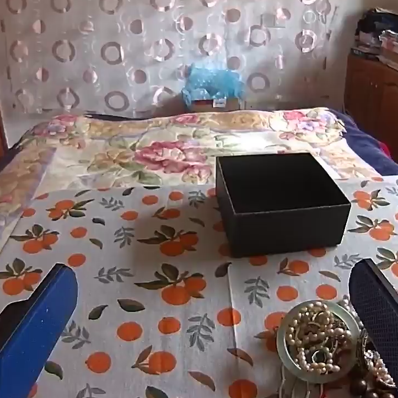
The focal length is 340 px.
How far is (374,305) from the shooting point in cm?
8.8

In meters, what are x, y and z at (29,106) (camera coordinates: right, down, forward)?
(-1.157, -0.604, 2.035)

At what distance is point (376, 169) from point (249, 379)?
1.08m

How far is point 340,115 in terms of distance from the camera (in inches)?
59.41

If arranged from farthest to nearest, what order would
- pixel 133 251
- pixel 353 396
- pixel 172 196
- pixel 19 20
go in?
pixel 19 20 > pixel 172 196 > pixel 133 251 > pixel 353 396

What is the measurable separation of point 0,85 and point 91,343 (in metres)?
2.26

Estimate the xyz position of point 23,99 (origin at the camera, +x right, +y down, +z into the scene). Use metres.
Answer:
(-1.200, -0.645, 2.003)

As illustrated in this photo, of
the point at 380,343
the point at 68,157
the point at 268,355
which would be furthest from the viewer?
the point at 68,157

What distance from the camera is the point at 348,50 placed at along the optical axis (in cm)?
205.3

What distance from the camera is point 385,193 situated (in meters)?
0.45

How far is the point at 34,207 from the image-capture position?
0.43 metres

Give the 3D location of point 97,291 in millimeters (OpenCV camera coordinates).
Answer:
(-99, 91, 312)

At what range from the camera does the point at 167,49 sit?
1979 millimetres

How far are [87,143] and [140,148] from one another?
0.23 m

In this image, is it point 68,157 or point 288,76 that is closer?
point 68,157

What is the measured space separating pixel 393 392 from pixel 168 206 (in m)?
0.33

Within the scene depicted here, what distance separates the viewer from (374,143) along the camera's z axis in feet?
4.19

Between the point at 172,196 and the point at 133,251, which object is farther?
the point at 172,196

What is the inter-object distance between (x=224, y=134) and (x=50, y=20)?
4.592ft

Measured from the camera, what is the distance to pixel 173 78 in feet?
6.83

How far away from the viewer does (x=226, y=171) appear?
16.87 inches

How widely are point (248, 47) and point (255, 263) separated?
6.537ft

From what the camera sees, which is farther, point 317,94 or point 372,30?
point 317,94
